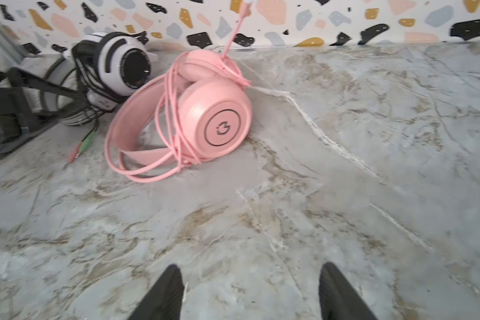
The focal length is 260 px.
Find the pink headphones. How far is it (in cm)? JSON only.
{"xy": [207, 107], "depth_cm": 29.9}
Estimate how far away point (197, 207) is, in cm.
32.9
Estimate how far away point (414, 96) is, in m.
0.371
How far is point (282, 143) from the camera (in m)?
0.363
